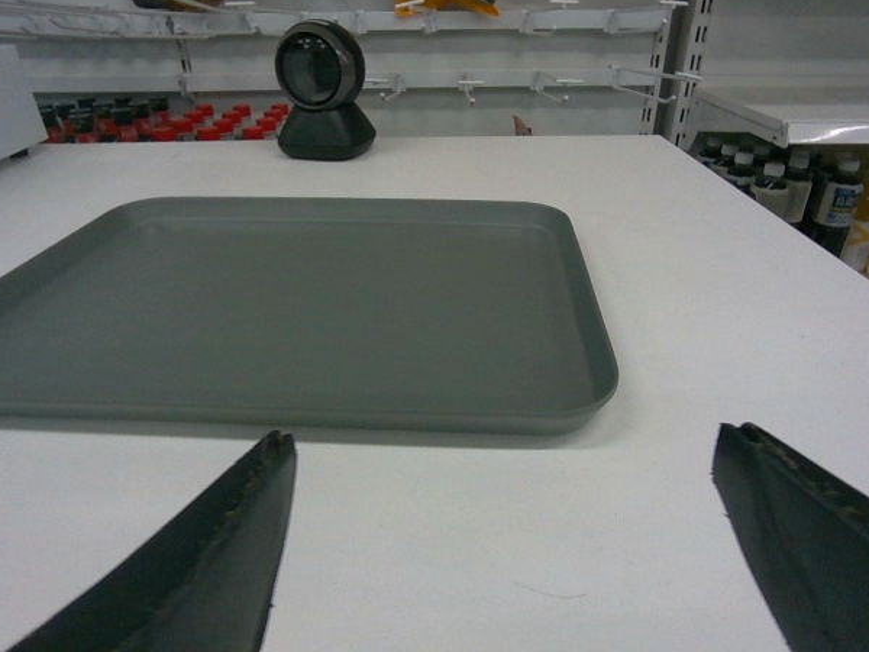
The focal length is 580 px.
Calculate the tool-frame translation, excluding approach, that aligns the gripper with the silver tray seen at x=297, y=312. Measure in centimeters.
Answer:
The gripper should go 10.4 centimeters to the left and 10.4 centimeters down.
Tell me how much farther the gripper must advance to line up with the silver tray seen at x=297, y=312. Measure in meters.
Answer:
0.223 meters along the approach axis.
